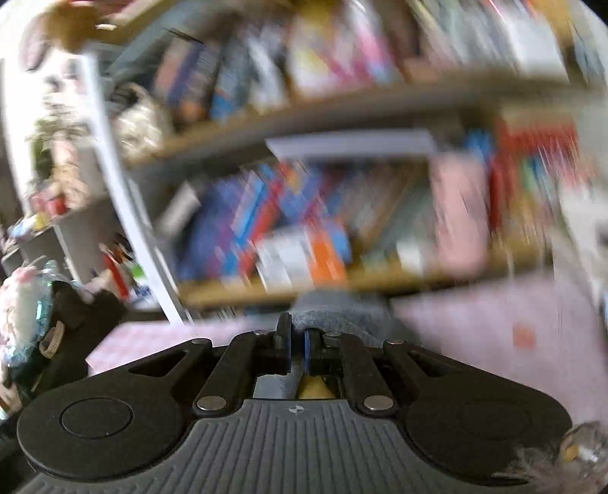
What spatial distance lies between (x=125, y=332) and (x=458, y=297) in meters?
0.67

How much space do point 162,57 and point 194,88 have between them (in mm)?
95

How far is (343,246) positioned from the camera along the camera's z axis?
1.429ft

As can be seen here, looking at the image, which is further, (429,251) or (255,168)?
(255,168)

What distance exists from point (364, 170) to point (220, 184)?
262 mm

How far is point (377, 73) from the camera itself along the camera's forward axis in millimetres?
333

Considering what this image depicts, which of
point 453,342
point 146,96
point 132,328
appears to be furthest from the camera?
point 132,328

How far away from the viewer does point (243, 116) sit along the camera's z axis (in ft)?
1.22

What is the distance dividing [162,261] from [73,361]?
0.33 m

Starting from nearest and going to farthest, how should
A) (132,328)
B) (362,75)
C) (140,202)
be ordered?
(362,75) < (140,202) < (132,328)

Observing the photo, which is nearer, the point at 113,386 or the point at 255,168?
the point at 113,386

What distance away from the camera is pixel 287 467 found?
38 millimetres

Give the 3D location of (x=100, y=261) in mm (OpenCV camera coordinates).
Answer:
(-634, 29, 775)

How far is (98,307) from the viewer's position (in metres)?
0.57

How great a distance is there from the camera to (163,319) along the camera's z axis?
60.9 centimetres

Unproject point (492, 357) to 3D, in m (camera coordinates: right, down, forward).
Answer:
(0.236, 0.125, 0.260)

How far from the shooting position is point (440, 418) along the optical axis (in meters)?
0.05

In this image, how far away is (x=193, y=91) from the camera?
0.42 metres

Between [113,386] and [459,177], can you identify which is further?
[459,177]

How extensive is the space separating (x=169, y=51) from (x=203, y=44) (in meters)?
0.06

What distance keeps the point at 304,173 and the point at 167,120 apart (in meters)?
0.27

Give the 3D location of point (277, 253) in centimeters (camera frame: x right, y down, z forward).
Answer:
(-2.6, 0.1, 46.2)

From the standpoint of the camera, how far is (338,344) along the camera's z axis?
90mm
